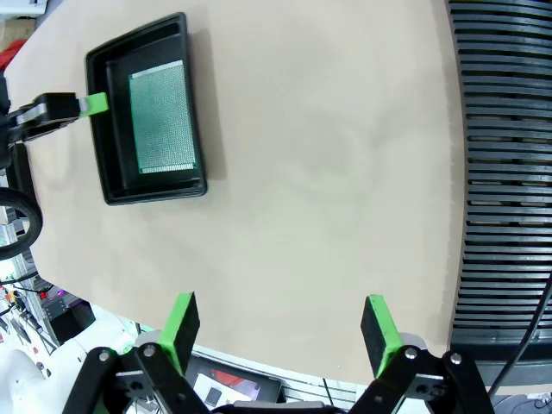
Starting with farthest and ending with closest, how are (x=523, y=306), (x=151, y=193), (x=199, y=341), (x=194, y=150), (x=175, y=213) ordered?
1. (x=199, y=341)
2. (x=175, y=213)
3. (x=151, y=193)
4. (x=194, y=150)
5. (x=523, y=306)

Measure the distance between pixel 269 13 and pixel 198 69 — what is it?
0.308ft

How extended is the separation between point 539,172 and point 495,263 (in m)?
0.081

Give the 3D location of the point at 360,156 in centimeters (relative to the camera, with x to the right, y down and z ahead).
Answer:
(7.1, -4.9, 24.8)

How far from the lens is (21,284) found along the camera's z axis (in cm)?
128.1

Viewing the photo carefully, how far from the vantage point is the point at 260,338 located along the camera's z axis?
36.0 centimetres

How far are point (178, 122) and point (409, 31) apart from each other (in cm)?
24.7

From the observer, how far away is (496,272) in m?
0.201

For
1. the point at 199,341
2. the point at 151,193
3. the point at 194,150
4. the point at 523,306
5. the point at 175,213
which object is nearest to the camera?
the point at 523,306

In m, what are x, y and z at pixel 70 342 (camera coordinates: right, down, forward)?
(-0.559, 0.347, 0.660)

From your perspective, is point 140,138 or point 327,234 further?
point 140,138

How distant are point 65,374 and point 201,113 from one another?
2.379ft

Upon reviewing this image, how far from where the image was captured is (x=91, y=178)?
42.2cm

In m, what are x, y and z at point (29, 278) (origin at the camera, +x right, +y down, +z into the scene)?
(-1.367, 0.348, 1.305)

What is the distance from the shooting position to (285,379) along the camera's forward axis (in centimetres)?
55.7

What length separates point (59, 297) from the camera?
1.521 m

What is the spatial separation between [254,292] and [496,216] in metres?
0.256

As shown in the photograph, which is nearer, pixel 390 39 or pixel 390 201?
pixel 390 39

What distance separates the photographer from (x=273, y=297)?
1.088 ft

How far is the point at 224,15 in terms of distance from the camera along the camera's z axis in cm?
25.7

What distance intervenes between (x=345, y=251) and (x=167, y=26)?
0.285 meters

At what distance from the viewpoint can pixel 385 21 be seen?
0.203 m

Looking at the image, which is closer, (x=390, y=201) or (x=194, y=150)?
(x=390, y=201)
